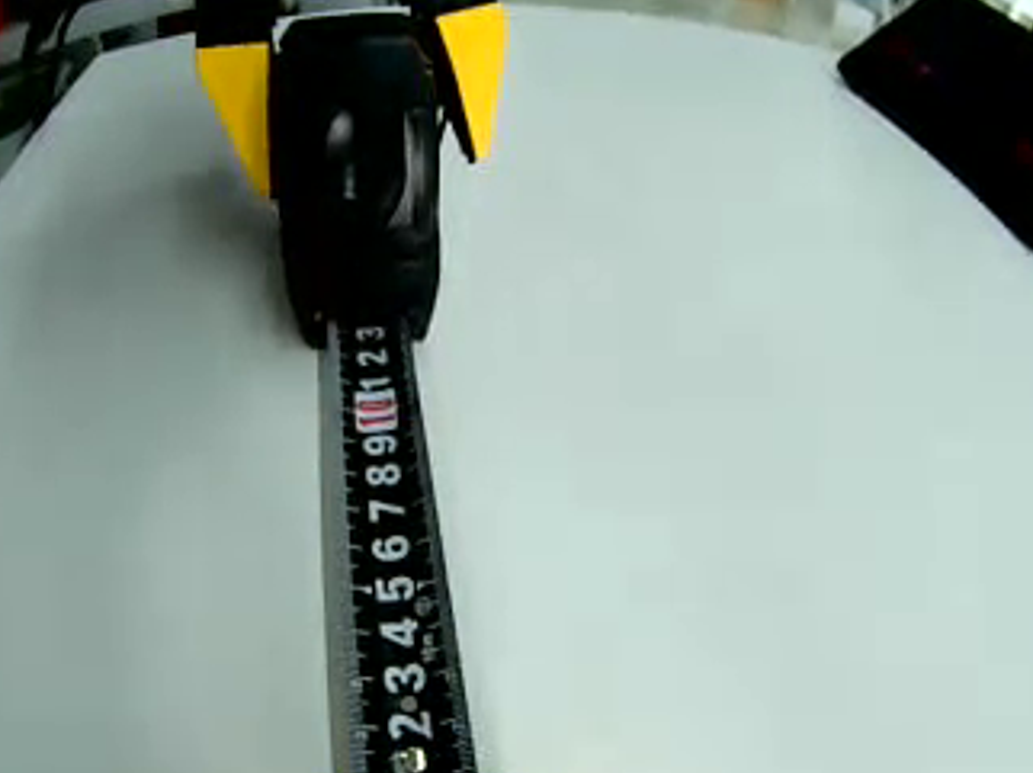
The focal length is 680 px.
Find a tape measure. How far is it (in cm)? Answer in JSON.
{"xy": [409, 761], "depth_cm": 11.9}
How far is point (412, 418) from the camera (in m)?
0.174
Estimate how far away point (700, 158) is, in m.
0.281
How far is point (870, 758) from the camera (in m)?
0.126
